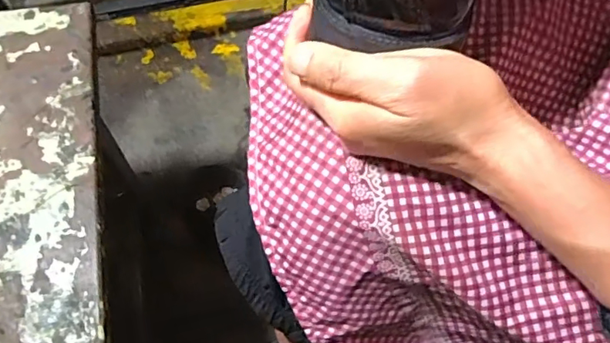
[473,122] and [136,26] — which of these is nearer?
[473,122]

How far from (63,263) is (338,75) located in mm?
225

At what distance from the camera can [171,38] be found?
91.8 centimetres

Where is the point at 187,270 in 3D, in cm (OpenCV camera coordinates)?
(-16.0, 13.5, 69.5)

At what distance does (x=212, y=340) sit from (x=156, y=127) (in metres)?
0.351

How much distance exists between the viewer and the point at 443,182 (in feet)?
0.901

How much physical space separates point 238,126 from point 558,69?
571mm

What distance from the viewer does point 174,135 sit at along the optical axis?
32.35 inches

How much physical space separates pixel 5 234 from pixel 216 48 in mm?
615

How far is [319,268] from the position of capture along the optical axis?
0.959ft

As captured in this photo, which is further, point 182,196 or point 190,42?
point 190,42

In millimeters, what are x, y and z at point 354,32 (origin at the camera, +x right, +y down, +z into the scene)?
(21, -61, 235)

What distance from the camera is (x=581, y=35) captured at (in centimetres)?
34.2

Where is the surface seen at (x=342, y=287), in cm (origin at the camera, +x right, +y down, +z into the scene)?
(2.1, 6.7, 30.0)

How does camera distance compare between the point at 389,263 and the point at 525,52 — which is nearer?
the point at 389,263

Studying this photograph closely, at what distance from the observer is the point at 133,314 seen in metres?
0.648

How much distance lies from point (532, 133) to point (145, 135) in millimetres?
681

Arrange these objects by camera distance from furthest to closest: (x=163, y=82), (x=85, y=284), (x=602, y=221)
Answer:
(x=163, y=82)
(x=85, y=284)
(x=602, y=221)

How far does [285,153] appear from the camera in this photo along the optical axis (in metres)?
0.290

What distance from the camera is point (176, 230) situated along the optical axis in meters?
0.702

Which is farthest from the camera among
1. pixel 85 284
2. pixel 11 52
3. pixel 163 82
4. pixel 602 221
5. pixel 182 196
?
pixel 163 82

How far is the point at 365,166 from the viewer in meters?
0.271

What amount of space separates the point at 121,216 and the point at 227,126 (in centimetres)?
24.8
